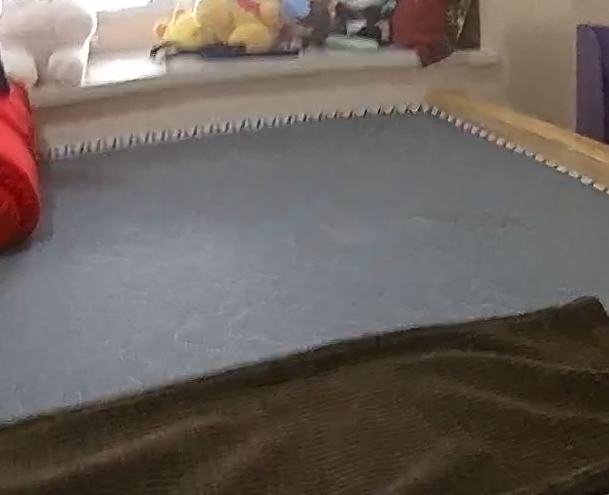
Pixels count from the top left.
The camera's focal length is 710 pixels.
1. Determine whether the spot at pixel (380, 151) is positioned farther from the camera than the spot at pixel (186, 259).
Yes.
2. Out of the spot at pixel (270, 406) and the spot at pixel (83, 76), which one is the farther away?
The spot at pixel (83, 76).
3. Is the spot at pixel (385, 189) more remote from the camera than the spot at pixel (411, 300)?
Yes.
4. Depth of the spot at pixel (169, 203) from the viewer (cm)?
109.0 centimetres.
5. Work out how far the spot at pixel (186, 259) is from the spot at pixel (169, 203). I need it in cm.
24.0 centimetres.
